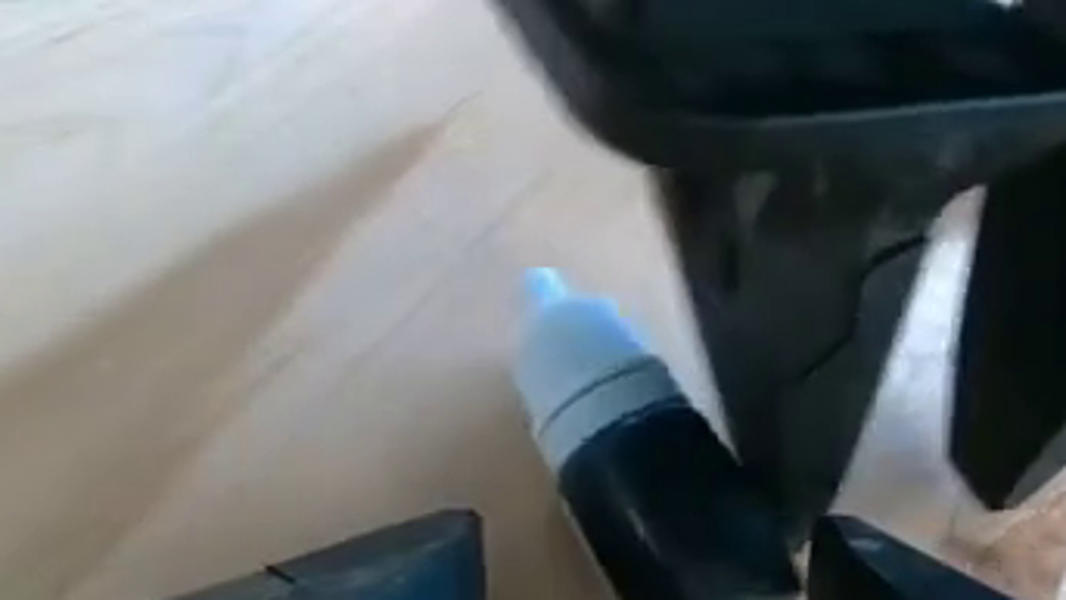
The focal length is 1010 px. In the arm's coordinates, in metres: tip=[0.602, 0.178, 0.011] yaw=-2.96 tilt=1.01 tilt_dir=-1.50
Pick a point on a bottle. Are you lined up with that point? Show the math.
Bottle: at (663, 502)
Going straight down, the gripper lands at: (660, 550)
Gap right in the picture ~ -0.003 m
Gap up in the picture ~ 0.001 m
Picture right, in the arm's axes = (cos(yaw), sin(yaw)) = (cos(-2.96), sin(-2.96)) = (-0.984, -0.181)
Picture up, in the arm's axes = (-sin(yaw), cos(yaw)) = (0.181, -0.984)
Move = gap right * picture right + gap up * picture up = -0.003 * (-0.984, -0.181) + 0.001 * (0.181, -0.984) = (0.003, 0.000) m
New position = tip + move = (0.602, 0.178) + (0.003, 0.000) = (0.605, 0.178) m
Length of the move = sqrt(0.003**2 + 0.000**2) = 0.003 m
Lined up (within 0.02 m)? 0.003 < 0.02, so yes
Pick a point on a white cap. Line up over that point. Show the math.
White cap: at (595, 377)
Going straight down, the gripper lands at: (660, 550)
Gap right in the picture ~ -0.009 m
Gap up in the picture ~ 0.016 m
Picture right, in the arm's axes = (cos(yaw), sin(yaw)) = (cos(-2.96), sin(-2.96)) = (-0.984, -0.181)
Picture up, in the arm's axes = (-sin(yaw), cos(yaw)) = (0.181, -0.984)
Move = gap right * picture right + gap up * picture up = -0.009 * (-0.984, -0.181) + 0.016 * (0.181, -0.984) = (0.012, -0.014) m
New position = tip + move = (0.602, 0.178) + (0.012, -0.014) = (0.614, 0.164) m
Length of the move = sqrt(0.012**2 + (-0.014)**2) = 0.018 m
Lined up before the move (within 0.02 m)? 0.018 < 0.02, so yes
